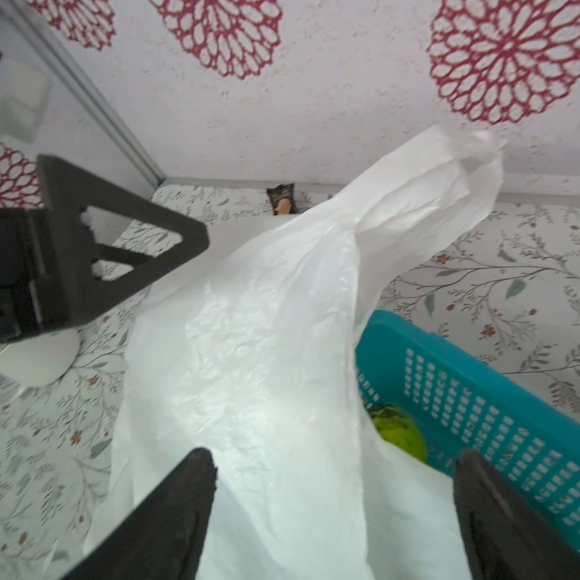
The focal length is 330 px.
L/R offset to the green fruit seen at x=399, y=431 from the tips? Reply in plain English. 2.1 inches right to line up with the green fruit seen at x=399, y=431.
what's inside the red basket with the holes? the basket is teal, not red; there's something round and green in it
What's the along-axis gap between the gripper tips and the green fruit seen at x=399, y=431? Answer in a sentence. The green fruit seen at x=399, y=431 is 5.2 inches ahead.
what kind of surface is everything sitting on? it's a white surface with a leafy branch and flower pattern.
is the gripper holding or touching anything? looks like a white plastic bag
